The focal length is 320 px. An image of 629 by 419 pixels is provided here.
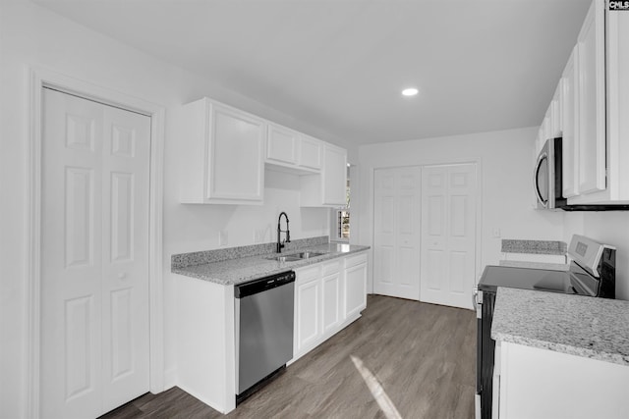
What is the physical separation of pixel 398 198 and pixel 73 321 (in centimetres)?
418

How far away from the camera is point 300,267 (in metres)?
2.78

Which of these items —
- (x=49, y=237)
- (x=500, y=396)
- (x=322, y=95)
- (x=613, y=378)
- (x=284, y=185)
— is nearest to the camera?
(x=613, y=378)

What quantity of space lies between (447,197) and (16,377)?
4.64 metres

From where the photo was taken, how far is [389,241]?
16.5 ft

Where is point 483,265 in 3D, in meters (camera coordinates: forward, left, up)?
(4.32, -2.26, -0.75)

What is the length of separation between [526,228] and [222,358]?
12.8ft

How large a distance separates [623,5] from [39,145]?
2.57 meters

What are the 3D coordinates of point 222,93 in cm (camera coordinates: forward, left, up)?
(284, 81, 102)

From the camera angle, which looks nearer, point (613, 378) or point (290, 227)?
point (613, 378)

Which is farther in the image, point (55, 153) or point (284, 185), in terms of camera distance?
point (284, 185)

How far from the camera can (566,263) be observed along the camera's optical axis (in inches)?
130

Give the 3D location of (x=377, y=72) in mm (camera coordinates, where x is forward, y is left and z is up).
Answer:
(2498, -493, 1070)

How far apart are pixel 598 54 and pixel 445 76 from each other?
1.60 m

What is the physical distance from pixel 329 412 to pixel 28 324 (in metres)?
1.85

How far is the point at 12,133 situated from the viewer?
1662 mm

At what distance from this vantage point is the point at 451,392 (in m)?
2.40

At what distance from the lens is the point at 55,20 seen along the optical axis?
1830 millimetres

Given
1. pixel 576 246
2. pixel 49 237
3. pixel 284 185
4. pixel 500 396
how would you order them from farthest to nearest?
pixel 284 185
pixel 576 246
pixel 49 237
pixel 500 396

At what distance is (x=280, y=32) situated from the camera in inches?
77.7

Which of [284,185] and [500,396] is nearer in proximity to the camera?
[500,396]

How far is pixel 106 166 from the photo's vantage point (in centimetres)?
210

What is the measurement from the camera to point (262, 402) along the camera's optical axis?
2260 mm
